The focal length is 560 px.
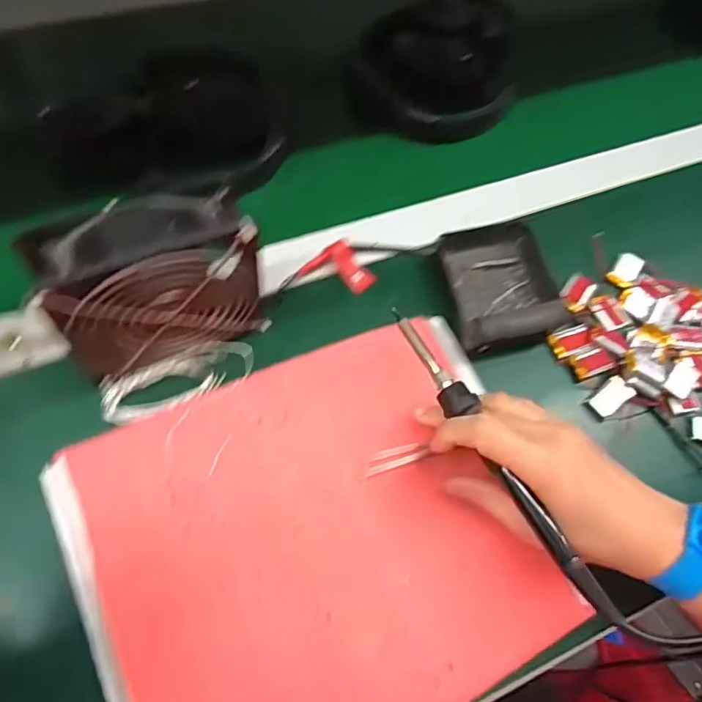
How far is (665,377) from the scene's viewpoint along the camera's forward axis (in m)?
0.407

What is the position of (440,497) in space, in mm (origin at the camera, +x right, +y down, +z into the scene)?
(56, 92, 349)

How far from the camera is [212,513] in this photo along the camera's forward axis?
33.5 centimetres

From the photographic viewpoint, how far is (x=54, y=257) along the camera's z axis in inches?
11.67

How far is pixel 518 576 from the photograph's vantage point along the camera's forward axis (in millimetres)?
333

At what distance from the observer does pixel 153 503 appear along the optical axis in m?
0.333

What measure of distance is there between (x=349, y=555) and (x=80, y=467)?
17.2cm

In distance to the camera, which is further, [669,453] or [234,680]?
[669,453]

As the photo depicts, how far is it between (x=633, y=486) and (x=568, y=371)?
0.125 meters

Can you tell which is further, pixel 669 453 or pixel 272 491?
pixel 669 453

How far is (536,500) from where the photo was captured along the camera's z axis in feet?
1.003

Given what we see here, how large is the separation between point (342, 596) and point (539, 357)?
0.240m

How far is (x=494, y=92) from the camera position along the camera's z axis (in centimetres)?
51.2

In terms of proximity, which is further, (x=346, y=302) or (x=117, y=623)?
(x=346, y=302)

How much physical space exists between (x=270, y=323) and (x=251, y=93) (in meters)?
0.217

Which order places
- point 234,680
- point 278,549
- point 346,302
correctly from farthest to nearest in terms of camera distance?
point 346,302, point 278,549, point 234,680

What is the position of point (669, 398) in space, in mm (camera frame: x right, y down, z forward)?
(234, 35, 409)

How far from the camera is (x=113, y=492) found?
0.332 metres

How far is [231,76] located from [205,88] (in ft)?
0.080

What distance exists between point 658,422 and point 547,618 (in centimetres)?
17.4

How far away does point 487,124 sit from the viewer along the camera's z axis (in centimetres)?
51.5

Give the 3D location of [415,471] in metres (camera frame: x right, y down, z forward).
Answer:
(0.041, 0.077, 0.353)

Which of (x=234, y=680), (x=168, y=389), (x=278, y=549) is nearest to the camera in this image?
(x=234, y=680)
